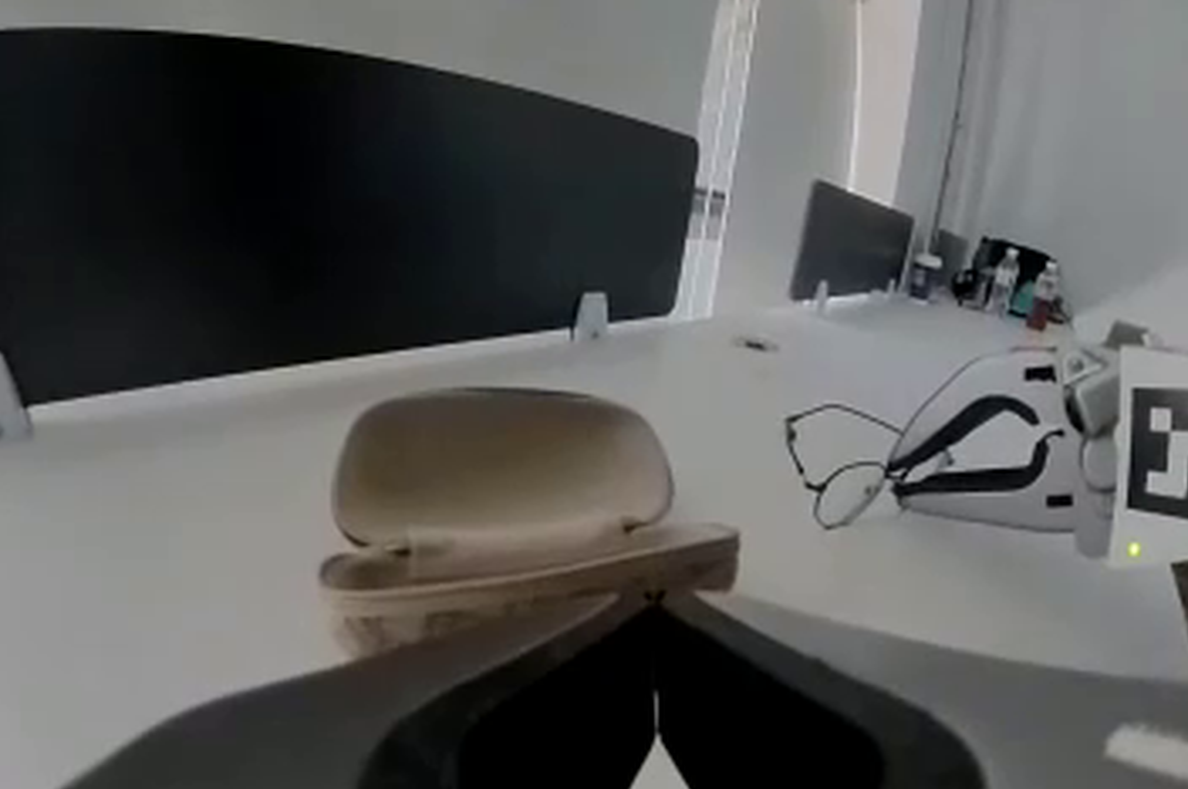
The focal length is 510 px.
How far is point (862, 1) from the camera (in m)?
1.434
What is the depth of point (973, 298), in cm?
155.6
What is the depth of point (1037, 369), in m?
0.224
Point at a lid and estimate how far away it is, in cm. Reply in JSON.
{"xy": [447, 470], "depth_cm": 22.8}
